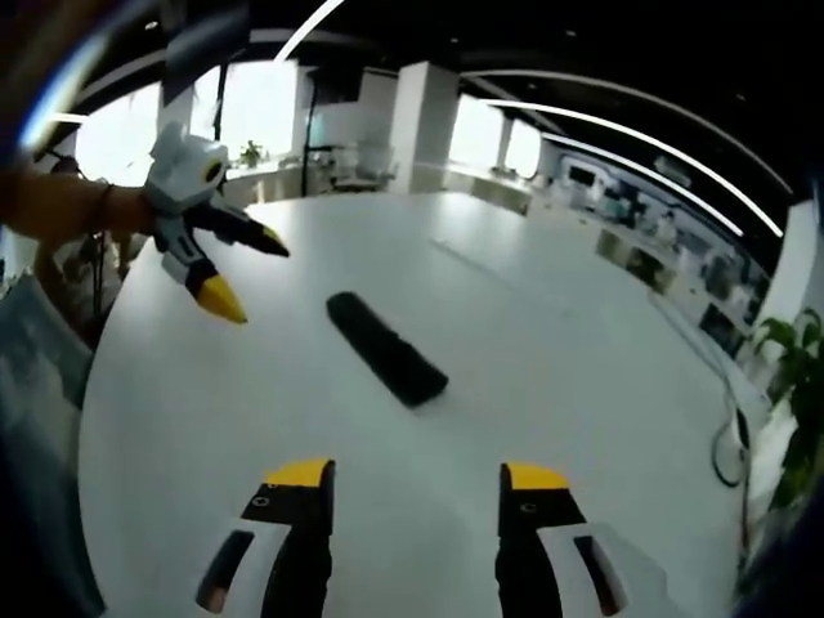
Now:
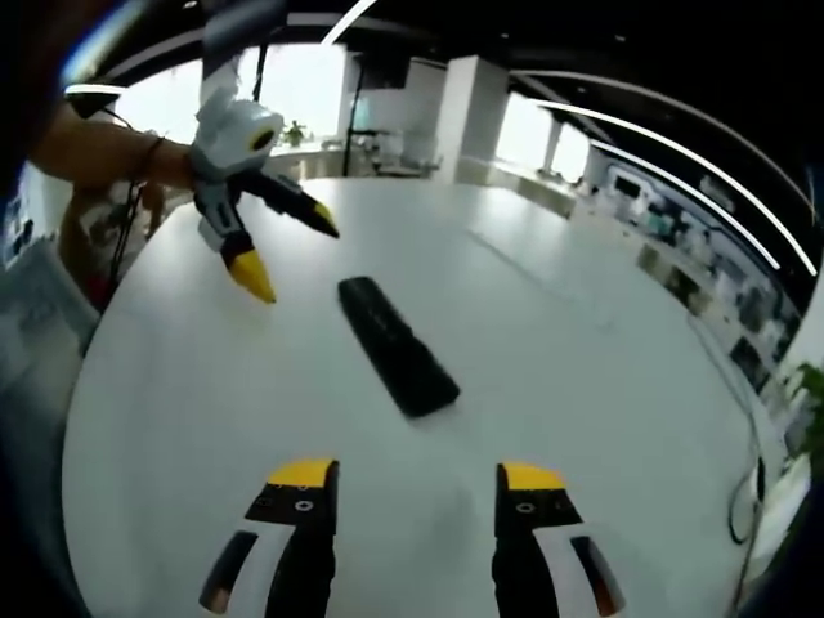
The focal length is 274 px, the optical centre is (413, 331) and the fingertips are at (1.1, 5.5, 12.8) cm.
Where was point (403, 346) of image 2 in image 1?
[392, 348]
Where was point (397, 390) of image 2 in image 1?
[393, 384]
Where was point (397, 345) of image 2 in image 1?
[387, 348]
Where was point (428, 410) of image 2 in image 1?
[423, 398]
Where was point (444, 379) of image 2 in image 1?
[433, 371]
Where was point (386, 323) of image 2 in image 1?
[374, 330]
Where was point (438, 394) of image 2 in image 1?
[430, 385]
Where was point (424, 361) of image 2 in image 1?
[413, 358]
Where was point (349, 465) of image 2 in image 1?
[344, 463]
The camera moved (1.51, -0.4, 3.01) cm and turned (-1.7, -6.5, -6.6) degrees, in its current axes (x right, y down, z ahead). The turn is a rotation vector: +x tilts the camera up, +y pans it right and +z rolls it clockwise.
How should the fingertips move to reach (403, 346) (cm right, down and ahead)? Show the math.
Match in image 1: (392, 348)
Lens distortion: small
Without the rotation = (392, 348) rotated by (1.7, 6.5, 6.6) degrees = (422, 339)
Shift in x = 422 - 403 = 19 px
Pixels from centre = 422 - 413 = 9 px
Depth = (focal length * move right - pixels from centre * move ahead) / shift = (274 * 1.51 - 9 * 3.01) / 19 = (413.74 - 27.09) / 19 = 386.65 / 19 = 20.3 cm
Right of the camera = (x - centre x) * depth / focal length = (403 - 413) * 20.3 / 274 = -0.7 cm
Down from the camera = (y - centre y) * depth / focal length = (346 - 331) * 20.3 / 274 = 1.1 cm
From the fingertips = (right, down, depth) - fingertips = (-0.7, 1.1, 20.3) - (1.1, 5.5, 12.8) = (-1.8, -4.4, 7.5) cm
Between the fingers? no
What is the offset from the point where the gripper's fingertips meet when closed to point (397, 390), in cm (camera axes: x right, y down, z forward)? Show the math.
Match in image 1: (393, 384)
Lens distortion: small
Without the rotation = (393, 384) rotated by (1.7, 6.5, 6.6) degrees = (419, 375)
Shift in x = 419 - 397 = 22 px
Pixels from centre = 419 - 413 = 6 px
Depth = (focal length * move right - pixels from centre * move ahead) / shift = (274 * 1.51 - 6 * 3.01) / 22 = (413.74 - 18.06) / 22 = 395.68 / 22 = 18.0 cm
Right of the camera = (x - centre x) * depth / focal length = (397 - 413) * 18.0 / 274 = -1.1 cm
Down from the camera = (y - centre y) * depth / focal length = (390 - 331) * 18.0 / 274 = 3.9 cm
From the fingertips = (right, down, depth) - fingertips = (-1.1, 3.9, 18.0) - (1.1, 5.5, 12.8) = (-2.2, -1.6, 5.2) cm
Between the fingers? no
